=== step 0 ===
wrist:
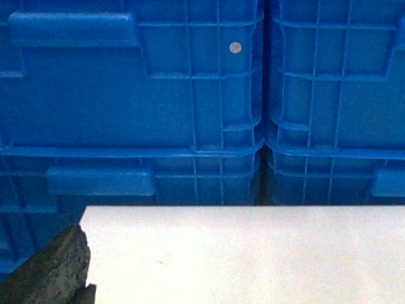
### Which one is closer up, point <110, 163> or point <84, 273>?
point <84, 273>

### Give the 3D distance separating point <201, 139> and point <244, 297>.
15.1cm

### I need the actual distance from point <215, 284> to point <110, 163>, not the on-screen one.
15.9cm

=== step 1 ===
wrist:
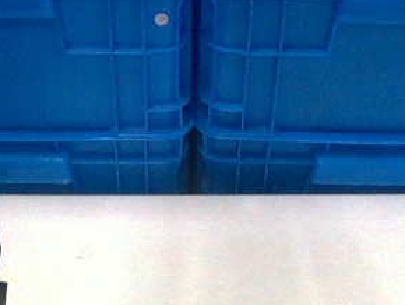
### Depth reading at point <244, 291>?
42.2cm

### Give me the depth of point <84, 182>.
51.3cm

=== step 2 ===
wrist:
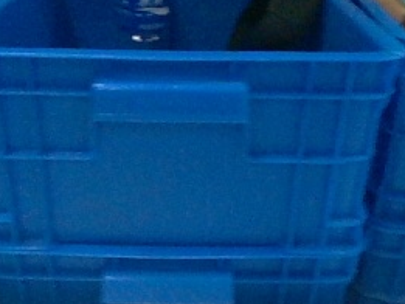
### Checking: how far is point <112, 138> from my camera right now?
44.0cm

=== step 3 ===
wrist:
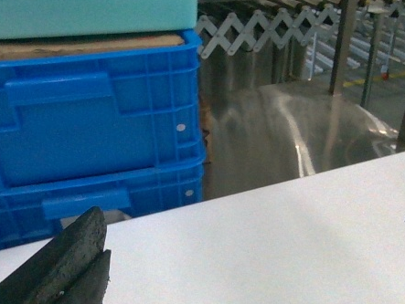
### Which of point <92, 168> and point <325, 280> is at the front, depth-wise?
point <325, 280>

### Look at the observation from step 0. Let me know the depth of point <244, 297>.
41.2cm

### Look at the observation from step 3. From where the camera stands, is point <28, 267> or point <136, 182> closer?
point <28, 267>

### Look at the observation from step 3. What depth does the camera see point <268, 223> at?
46.4cm

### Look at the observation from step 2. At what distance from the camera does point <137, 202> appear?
46.5cm

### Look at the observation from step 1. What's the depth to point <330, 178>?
50.6cm

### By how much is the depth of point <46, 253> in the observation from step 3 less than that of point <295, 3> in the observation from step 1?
33.8cm

